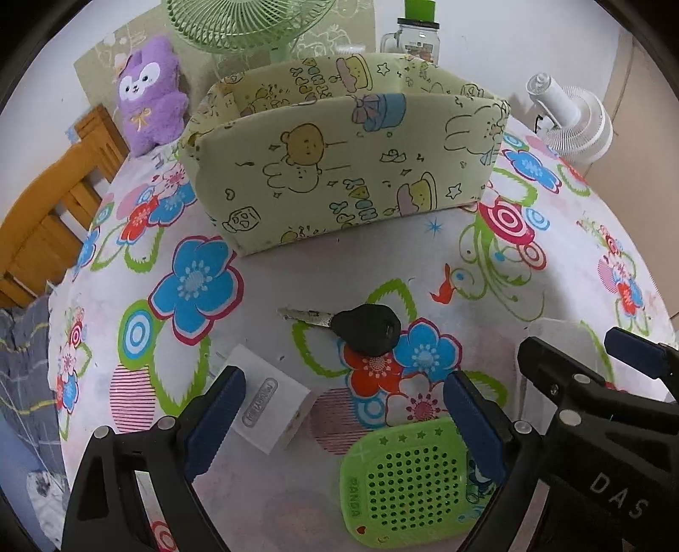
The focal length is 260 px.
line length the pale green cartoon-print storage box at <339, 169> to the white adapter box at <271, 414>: 128 mm
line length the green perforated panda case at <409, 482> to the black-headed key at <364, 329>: 89 mm
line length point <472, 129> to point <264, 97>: 189 mm
